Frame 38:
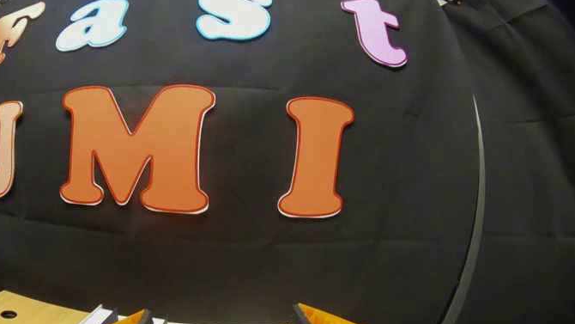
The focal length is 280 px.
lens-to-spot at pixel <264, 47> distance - 0.569 m
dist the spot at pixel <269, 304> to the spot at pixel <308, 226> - 0.254 m
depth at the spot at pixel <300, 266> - 0.613 m
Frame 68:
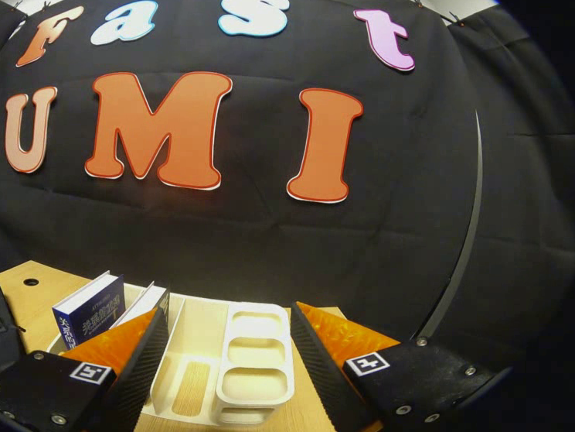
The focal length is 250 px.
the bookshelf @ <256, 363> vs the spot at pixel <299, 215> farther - the spot at pixel <299, 215>
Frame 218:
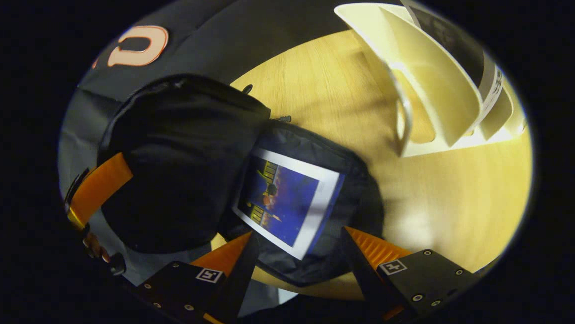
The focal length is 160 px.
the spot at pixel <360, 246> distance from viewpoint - 0.098 m
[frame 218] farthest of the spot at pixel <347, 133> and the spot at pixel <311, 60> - the spot at pixel <311, 60>
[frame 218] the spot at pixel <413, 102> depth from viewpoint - 0.187 m
